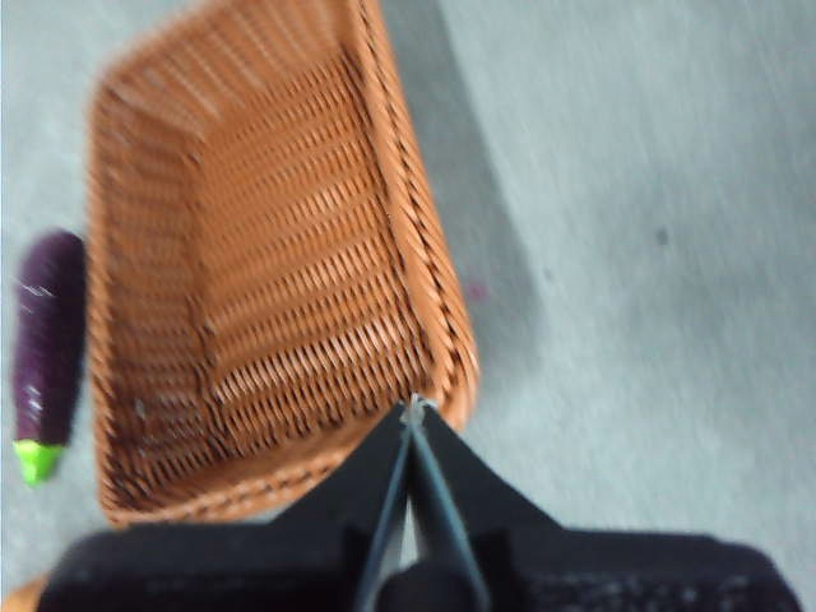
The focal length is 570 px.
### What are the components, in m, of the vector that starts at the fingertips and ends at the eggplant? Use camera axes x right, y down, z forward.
[-0.227, 0.018, 0.220]

